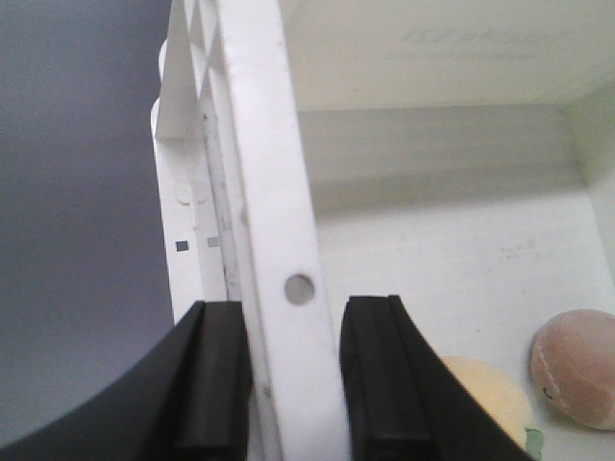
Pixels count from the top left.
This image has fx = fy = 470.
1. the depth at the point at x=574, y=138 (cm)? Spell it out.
Forty-four centimetres
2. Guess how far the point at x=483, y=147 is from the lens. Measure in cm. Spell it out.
Forty-one centimetres
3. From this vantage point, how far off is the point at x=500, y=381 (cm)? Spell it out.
Twenty-eight centimetres
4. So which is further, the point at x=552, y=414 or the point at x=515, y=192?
The point at x=515, y=192
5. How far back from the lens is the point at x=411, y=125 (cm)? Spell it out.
Thirty-nine centimetres
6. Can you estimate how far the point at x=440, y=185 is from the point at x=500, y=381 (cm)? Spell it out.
Sixteen centimetres
